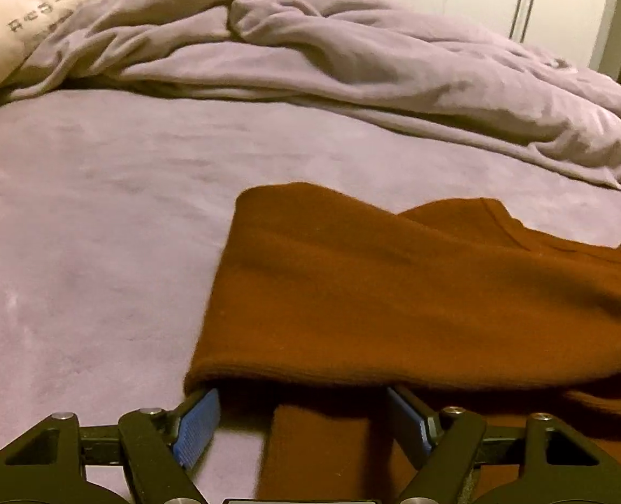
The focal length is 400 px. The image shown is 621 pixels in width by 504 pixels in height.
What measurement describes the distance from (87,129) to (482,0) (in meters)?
2.08

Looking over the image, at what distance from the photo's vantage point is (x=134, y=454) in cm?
7.1

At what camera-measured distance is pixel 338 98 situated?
525mm

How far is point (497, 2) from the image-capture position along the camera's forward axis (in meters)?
1.64

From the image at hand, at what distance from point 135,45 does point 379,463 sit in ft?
2.07

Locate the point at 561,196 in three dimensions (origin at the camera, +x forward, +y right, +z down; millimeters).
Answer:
(431, 314, -77)

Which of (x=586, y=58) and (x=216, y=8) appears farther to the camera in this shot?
(x=586, y=58)

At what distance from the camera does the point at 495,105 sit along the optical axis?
1.634 ft

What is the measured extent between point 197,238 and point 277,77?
1.148 ft

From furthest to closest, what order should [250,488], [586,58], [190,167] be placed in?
[586,58]
[190,167]
[250,488]

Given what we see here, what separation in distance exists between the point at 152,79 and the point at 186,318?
47.1 cm

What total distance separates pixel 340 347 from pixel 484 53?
2.415 feet

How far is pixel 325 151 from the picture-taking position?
41.2 centimetres

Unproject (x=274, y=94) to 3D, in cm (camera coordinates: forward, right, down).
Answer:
(53.2, -4.8, -22.2)

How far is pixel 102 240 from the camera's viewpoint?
0.833 ft

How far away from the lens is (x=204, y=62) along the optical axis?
540 mm

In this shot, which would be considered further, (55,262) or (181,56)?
(181,56)

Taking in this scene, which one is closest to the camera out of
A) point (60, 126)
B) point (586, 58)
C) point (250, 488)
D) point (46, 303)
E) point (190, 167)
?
point (250, 488)

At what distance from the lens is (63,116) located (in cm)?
44.3

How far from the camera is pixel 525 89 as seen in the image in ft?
1.64

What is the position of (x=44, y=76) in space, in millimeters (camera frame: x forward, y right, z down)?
(516, -437, -309)

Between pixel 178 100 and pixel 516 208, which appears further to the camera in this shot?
pixel 178 100
